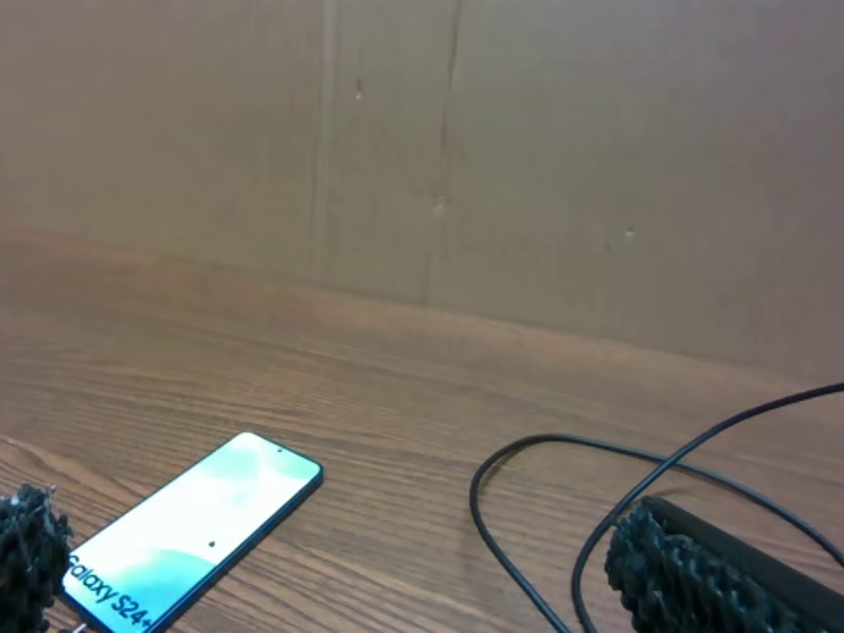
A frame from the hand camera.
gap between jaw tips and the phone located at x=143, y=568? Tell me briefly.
Distance from the fingertips to the phone: 10.1 inches.
